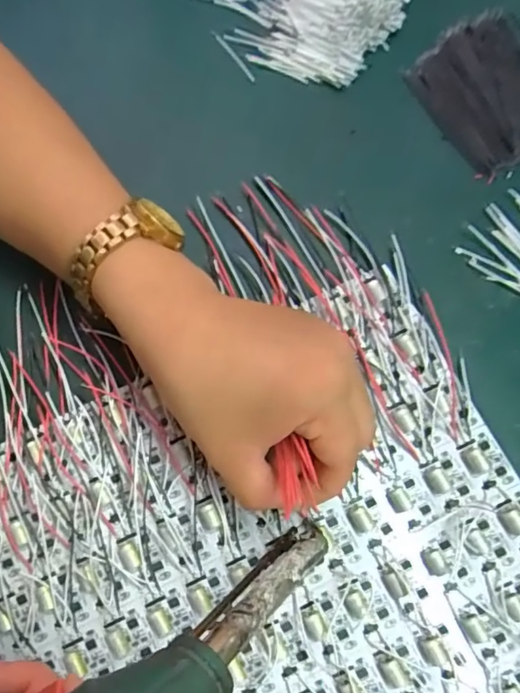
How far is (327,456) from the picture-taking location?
220mm

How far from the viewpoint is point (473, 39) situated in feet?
1.24

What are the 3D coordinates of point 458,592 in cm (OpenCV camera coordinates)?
(9.7, 12.2, 24.5)

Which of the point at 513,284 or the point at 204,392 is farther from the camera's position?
the point at 513,284

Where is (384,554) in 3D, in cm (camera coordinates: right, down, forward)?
(6.2, 10.6, 25.0)

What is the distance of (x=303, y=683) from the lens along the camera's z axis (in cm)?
22.2

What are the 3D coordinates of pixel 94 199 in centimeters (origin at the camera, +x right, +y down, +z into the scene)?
(-7.7, -6.2, 25.4)

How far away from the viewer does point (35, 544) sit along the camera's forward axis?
237 mm

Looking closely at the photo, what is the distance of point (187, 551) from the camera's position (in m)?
0.24

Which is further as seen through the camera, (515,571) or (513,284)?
(513,284)

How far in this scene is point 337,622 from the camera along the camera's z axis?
0.23 meters

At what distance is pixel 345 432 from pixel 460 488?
0.304 feet

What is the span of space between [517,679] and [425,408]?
0.14m

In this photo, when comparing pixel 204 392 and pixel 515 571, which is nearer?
pixel 204 392

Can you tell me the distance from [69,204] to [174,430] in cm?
11.6

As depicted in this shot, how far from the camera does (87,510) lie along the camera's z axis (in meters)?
0.25

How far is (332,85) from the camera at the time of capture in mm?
363

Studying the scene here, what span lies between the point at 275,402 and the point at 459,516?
12.7 cm

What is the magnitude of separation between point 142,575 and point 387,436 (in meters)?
0.14

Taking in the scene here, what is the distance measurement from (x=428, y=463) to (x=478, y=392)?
1.93 inches

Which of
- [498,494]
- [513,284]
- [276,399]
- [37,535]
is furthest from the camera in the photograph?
[513,284]

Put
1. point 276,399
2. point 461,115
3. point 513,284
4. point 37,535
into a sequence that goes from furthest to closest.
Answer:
point 461,115 > point 513,284 > point 37,535 > point 276,399

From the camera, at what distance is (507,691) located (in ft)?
0.73
